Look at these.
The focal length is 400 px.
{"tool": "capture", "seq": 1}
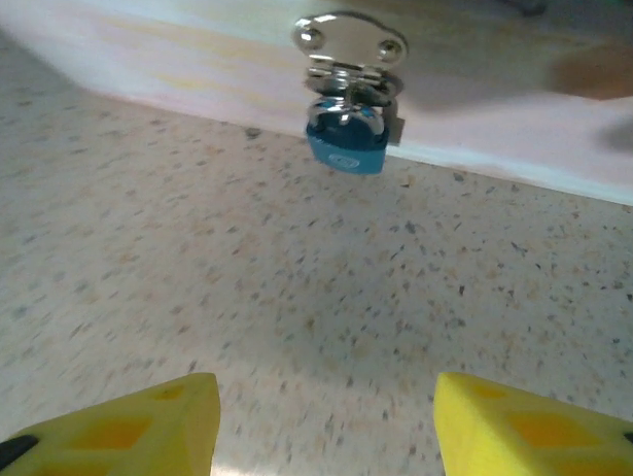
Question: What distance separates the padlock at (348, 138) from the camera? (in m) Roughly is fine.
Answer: Roughly 0.12 m from the viewpoint.

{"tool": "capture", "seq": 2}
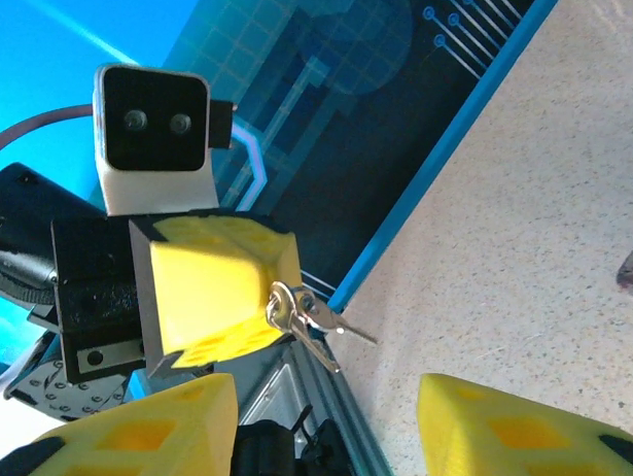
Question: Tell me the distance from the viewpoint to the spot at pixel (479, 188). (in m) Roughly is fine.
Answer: The depth is 0.52 m.

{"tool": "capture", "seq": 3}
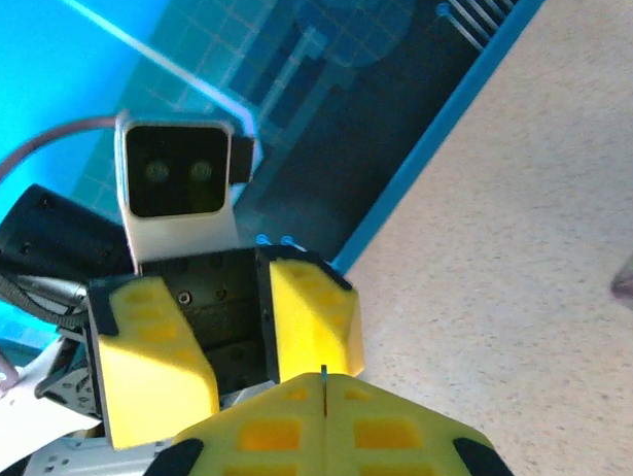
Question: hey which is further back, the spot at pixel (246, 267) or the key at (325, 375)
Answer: The more distant is the spot at pixel (246, 267).

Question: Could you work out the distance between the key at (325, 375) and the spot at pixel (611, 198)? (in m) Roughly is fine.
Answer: About 0.38 m, straight-line.

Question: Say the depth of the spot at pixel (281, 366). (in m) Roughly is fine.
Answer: I'd say 0.18 m.

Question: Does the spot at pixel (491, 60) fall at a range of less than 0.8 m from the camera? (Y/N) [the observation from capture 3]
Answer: Y

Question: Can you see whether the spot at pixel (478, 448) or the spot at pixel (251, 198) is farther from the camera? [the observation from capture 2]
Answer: The spot at pixel (251, 198) is the farther one.

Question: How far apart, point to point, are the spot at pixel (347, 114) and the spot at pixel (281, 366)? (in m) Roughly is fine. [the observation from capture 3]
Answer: I get 0.52 m.

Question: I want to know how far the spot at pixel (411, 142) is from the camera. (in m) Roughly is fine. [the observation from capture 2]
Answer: About 0.67 m.

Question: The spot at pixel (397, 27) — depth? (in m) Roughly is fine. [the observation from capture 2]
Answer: About 0.61 m from the camera.

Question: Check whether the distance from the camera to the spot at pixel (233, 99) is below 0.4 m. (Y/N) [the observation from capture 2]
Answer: N

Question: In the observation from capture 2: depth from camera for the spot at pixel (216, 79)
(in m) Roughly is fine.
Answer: Somewhere near 0.58 m.

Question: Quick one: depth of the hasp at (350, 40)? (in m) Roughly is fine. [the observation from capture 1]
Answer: Its depth is about 0.08 m.

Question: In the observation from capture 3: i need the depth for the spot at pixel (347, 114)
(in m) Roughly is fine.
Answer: It's roughly 0.63 m from the lens.

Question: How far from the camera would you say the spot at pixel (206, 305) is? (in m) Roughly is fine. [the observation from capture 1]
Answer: It's about 0.15 m away.

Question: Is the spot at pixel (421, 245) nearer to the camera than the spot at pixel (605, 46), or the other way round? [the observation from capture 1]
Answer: Should be the spot at pixel (605, 46).

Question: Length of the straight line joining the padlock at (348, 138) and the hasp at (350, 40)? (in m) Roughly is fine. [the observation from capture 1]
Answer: ~0.04 m

